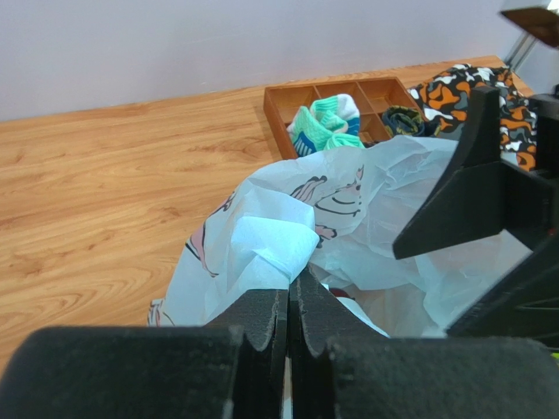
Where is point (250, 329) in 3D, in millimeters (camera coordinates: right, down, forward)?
(-6, 25, 78)

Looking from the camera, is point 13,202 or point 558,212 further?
point 13,202

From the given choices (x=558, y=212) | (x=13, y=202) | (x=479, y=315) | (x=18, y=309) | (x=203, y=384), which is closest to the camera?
(x=203, y=384)

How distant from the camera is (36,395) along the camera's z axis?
0.03 meters

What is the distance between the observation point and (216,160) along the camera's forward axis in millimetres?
604

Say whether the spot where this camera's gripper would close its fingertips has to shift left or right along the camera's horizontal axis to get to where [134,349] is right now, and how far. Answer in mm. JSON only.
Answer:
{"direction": "left", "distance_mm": 17}

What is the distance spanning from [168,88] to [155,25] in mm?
113

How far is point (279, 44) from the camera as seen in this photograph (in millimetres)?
663

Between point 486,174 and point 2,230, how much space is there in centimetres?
55.9

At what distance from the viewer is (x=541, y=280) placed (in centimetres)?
15.9

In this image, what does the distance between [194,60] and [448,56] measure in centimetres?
56.3

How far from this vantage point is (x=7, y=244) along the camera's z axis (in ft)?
1.60

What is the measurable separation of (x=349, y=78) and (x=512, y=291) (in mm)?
669

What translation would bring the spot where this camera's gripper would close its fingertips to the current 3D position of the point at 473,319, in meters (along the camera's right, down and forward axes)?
(0.085, 0.030, 0.021)

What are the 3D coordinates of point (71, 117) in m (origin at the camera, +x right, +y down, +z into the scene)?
(-0.336, -0.148, 0.620)

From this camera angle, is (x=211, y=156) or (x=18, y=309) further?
(x=211, y=156)

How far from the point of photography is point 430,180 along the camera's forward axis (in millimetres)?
281

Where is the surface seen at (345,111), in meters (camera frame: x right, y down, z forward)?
(0.100, -0.149, 0.572)

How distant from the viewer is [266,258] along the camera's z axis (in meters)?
0.12

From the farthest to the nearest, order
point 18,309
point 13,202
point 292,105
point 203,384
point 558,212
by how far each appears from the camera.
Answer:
point 292,105, point 13,202, point 18,309, point 558,212, point 203,384

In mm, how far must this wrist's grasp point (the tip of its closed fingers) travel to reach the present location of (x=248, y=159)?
478

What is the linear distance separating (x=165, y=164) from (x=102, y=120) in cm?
14.2

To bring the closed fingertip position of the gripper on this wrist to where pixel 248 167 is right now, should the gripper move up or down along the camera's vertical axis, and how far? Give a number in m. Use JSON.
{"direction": "up", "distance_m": 0.086}

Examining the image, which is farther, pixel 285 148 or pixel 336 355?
pixel 285 148

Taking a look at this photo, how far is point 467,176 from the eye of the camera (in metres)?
0.24

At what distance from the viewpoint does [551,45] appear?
7.40 inches
